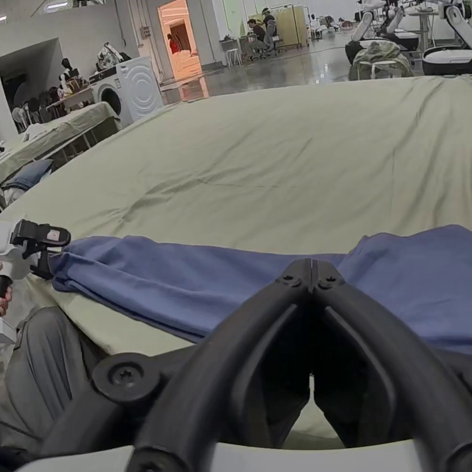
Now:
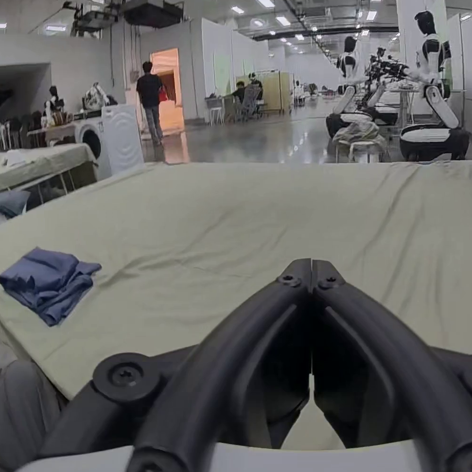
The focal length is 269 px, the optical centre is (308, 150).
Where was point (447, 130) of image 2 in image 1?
[470, 51]
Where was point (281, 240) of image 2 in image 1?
[306, 149]
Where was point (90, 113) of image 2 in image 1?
[105, 72]
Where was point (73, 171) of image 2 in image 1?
[95, 129]
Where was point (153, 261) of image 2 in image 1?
[176, 185]
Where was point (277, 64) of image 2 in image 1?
[289, 0]
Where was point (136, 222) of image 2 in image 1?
[158, 156]
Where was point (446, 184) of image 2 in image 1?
out of view
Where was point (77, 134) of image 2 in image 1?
[96, 95]
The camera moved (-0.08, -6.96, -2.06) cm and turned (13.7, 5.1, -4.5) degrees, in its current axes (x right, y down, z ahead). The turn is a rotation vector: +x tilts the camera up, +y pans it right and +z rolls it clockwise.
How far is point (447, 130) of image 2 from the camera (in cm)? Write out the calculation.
Same point in image 1: (470, 51)
Lens distortion: too large to triangulate
Depth ≈ 244.7 cm
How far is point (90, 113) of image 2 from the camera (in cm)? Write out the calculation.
Same point in image 1: (105, 72)
Lens distortion: too large to triangulate
Depth ≈ 225.8 cm
